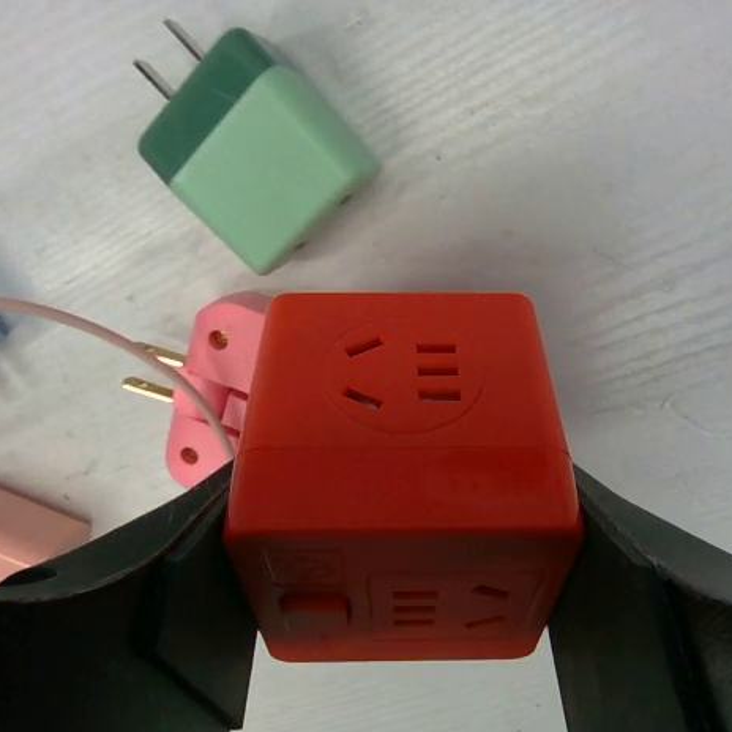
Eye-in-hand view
Is the width of the red socket cube at [398, 410] over 30 millimeters? Reply YES or NO. -> YES.
relative to the red socket cube at [398, 410], is the green adapter at [264, 150] down or up in the photo -> up
Tell me whether the green adapter at [264, 150] is left or right of the red socket cube at [398, 410] in the image. -> left
From the camera's point of view, does the red socket cube at [398, 410] need to move closer or farther to get to the pink plug at [213, 371]? -> farther
Someone wants to drag the pink plug at [213, 371] to the red socket cube at [398, 410]. Do they drag it right or left in the picture? -> right
The green adapter at [264, 150] won't move. To reach it, does the pink plug at [213, 371] go up or down in the image? -> up
